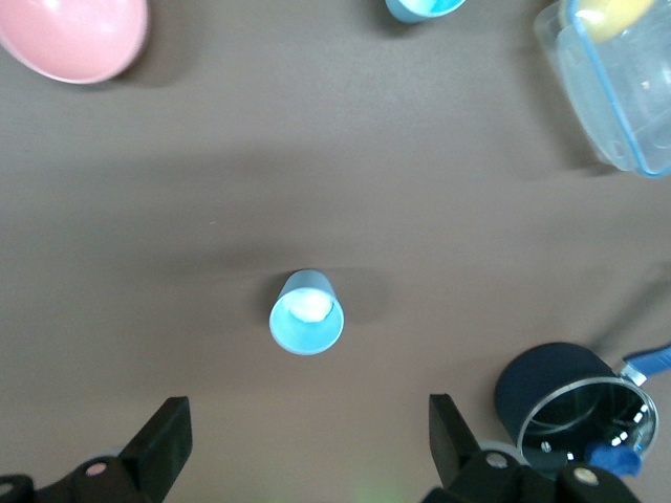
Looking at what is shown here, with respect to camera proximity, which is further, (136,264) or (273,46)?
(136,264)

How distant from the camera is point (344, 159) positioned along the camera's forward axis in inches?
17.75

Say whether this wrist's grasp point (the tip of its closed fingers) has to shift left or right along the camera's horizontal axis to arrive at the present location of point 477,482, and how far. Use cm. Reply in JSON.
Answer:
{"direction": "right", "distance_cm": 4.4}

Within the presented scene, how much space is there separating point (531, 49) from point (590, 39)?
7.5 cm

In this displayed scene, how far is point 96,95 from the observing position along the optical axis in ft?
1.368

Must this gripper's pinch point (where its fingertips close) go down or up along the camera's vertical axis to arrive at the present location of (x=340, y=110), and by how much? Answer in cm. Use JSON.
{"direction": "up", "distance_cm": 21.2}

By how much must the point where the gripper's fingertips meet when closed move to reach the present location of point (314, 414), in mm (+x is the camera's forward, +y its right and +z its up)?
(401, -23, -165)

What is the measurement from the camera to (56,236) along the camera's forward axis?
0.463m

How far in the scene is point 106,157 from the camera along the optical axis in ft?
1.435

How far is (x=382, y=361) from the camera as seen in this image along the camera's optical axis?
541 millimetres

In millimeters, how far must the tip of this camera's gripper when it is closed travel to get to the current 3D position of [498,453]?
78

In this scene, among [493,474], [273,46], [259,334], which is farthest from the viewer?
[259,334]

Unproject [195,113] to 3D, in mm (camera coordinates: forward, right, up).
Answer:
(427, -151, 148)

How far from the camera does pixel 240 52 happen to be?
0.410m

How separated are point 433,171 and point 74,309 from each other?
0.462 metres

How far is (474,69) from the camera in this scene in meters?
0.426

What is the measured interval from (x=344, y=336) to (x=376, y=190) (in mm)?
194

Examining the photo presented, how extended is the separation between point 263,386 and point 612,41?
541mm

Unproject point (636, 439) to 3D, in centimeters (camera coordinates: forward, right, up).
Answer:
(50.2, 37.3, -23.3)

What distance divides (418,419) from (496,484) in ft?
1.712

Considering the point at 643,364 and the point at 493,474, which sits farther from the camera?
the point at 643,364

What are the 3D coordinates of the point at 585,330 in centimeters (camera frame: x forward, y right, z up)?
(54.1, 33.2, -10.4)

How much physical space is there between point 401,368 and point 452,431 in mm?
440

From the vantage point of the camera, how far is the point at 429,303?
1.691 ft

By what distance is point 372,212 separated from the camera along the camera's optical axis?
0.472 metres

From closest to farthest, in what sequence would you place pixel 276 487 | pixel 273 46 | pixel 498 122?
1. pixel 273 46
2. pixel 498 122
3. pixel 276 487

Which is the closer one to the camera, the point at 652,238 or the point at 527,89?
the point at 527,89
